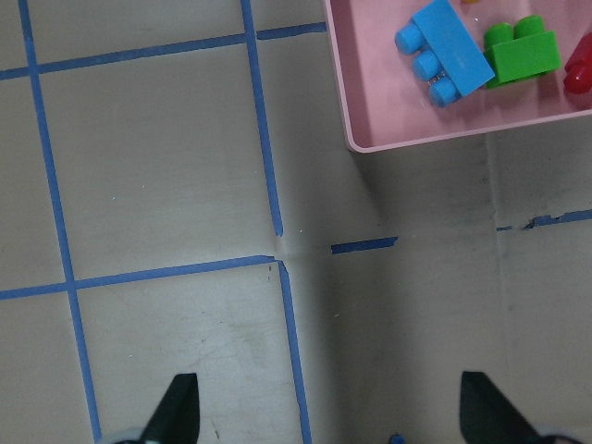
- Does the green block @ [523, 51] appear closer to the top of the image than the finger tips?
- Yes.
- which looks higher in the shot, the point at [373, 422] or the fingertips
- The fingertips.
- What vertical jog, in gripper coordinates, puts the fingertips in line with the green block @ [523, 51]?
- 198mm up.
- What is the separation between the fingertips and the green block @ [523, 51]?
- 409mm.
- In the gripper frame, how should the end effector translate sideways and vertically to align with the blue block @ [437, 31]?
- 122mm right / 216mm up.
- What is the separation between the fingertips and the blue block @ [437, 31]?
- 383mm.
